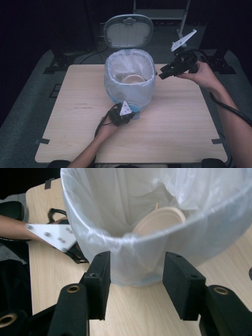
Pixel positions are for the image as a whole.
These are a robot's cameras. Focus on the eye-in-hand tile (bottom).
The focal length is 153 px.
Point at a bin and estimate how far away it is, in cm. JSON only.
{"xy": [201, 238], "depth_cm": 14.6}
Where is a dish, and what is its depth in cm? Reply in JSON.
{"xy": [160, 220], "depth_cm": 33.0}
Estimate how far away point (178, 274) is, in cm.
8.2
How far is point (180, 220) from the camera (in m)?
0.27
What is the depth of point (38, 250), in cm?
43.1
